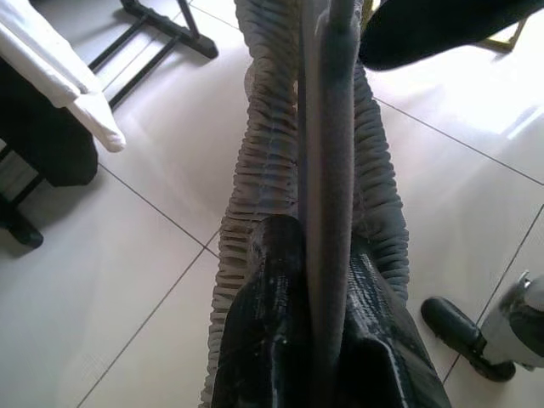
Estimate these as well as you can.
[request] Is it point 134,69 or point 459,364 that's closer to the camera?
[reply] Point 459,364.
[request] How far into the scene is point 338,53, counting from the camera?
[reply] 2 inches.
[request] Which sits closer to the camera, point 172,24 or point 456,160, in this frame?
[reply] Point 456,160.
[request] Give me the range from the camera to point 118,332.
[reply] 30 inches.
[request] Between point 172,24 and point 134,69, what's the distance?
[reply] 7 inches.
